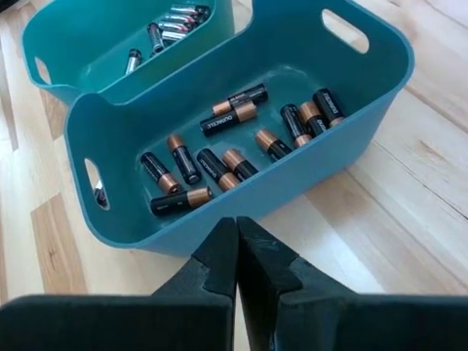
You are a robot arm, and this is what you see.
in the frame, does the teal plastic bin located at (287, 54) sit left or right of the dark battery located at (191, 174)?
(A) right
(B) left
A
Which way, up or down in the image, would the teal plastic bin located at (287, 54) have to slide to end up at the dark battery?
(A) up
(B) down
B
